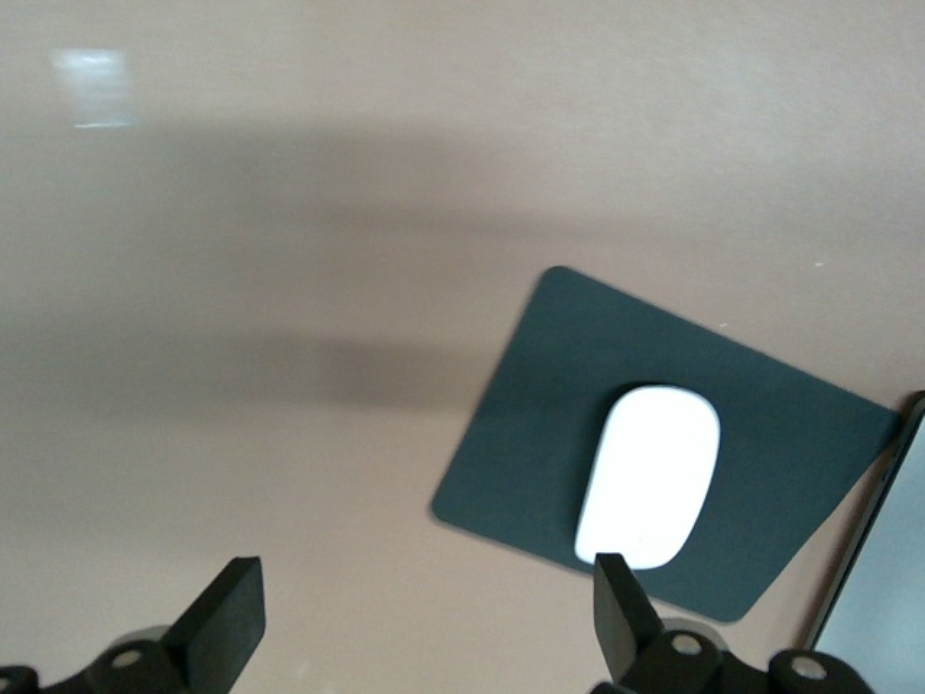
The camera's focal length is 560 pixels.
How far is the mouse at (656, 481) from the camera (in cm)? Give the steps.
True size ≈ 6.0 cm
Opposite edges: (593, 464), (705, 494)
Size in pixels = √((705 − 593)² + (494 − 464)²) = 116 px
Depth = focal length × true size / size in pixels = 560 × 6.0 / 116 = 29.0 cm
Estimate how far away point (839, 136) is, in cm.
24.0
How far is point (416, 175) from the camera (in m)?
0.253
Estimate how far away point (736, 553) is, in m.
0.324
